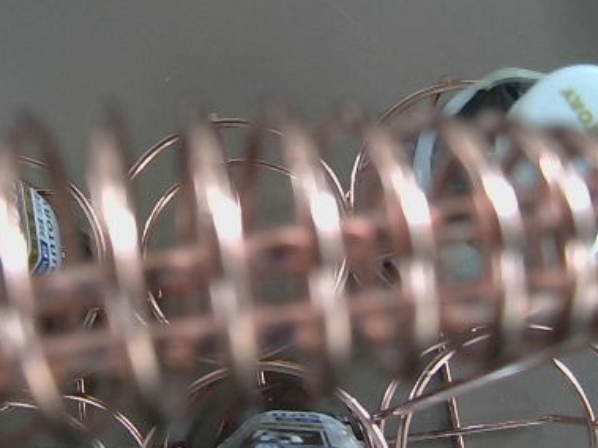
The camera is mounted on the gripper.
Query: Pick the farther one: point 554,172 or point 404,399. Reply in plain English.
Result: Point 404,399, by depth.
